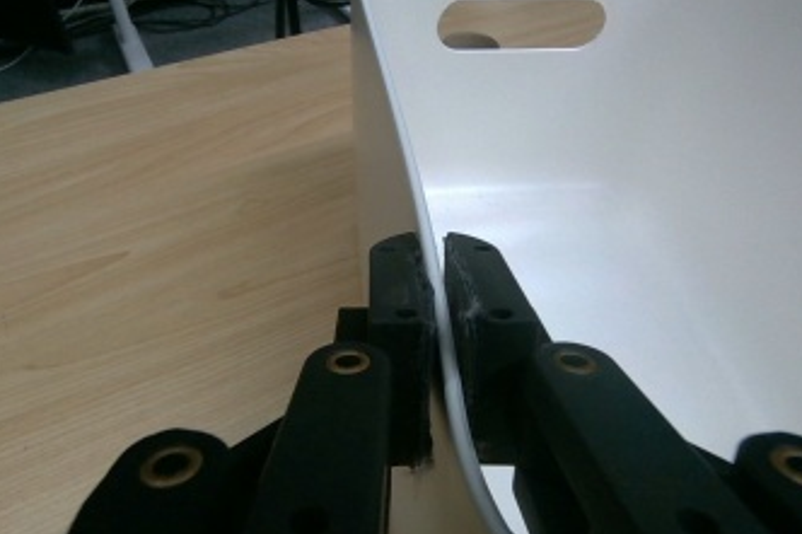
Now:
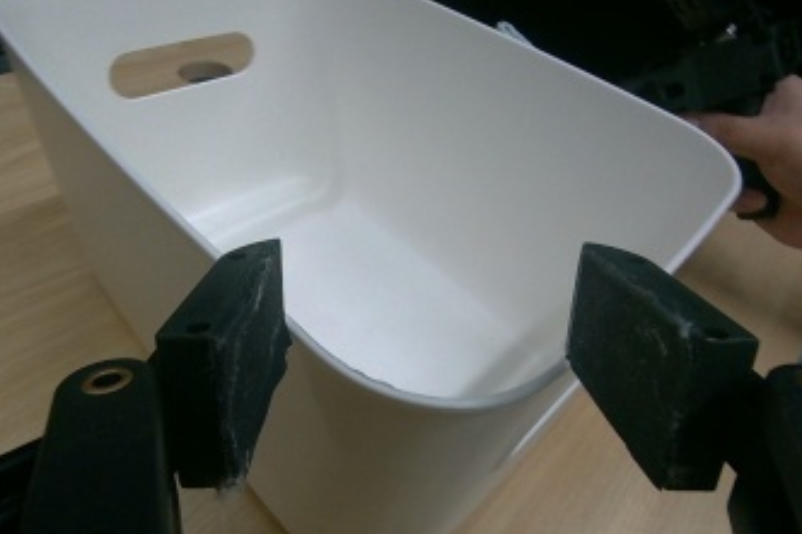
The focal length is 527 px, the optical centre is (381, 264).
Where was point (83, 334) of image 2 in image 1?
hidden
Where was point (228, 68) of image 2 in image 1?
[494, 42]
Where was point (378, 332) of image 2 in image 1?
[715, 391]
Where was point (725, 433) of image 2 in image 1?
on the gripper
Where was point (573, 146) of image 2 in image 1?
out of view
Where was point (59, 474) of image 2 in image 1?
on the gripper
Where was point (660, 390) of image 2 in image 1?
on the gripper
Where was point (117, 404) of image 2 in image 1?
on the gripper
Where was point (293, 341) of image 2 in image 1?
on the gripper
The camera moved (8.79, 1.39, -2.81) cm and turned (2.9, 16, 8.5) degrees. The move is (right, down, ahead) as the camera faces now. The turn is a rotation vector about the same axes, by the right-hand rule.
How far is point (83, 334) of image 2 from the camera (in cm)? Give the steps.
Match in image 1: hidden, so can't triangulate
Depth by eye ≈ 27.1 cm
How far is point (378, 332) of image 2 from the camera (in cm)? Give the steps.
Match in image 1: (715, 391)
Lens distortion: small
Corrected for the turn = (715, 391) rotated by (-2.9, -16, -8.5) degrees = (553, 367)
Disparity in x = 553 − 378 = 175 px
Pixels from centre = 553 − 381 = 172 px
Depth = (focal length × move right − pixels from centre × move ahead) ÷ disparity = (527 × 8.79 − 172 × (-2.81)) ÷ 175 = (4632.33 − (-483.32)) ÷ 175 = 5115.65 ÷ 175 = 29.2 cm
